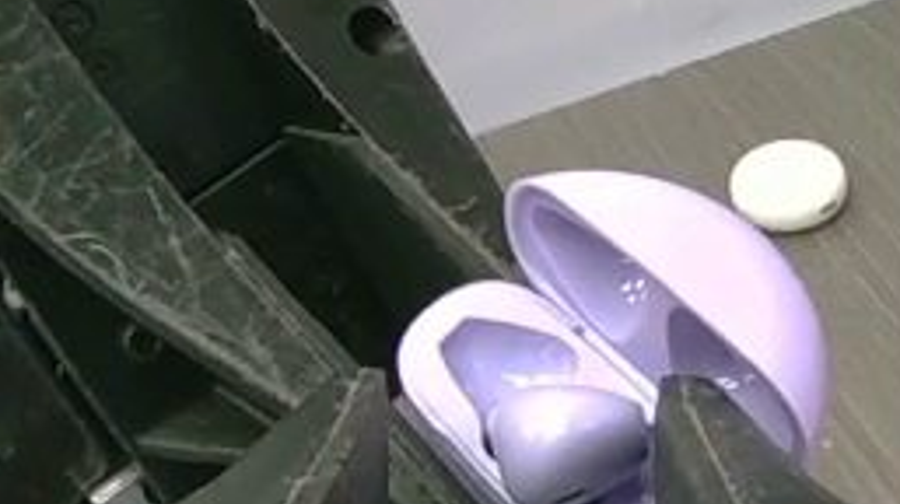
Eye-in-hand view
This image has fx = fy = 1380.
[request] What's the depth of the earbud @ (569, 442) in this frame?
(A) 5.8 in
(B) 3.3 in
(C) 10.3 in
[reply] A
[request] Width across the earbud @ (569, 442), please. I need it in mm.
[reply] 17 mm
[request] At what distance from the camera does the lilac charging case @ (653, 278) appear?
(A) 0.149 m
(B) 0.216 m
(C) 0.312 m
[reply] A
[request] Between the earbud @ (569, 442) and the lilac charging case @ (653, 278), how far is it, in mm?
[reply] 20 mm
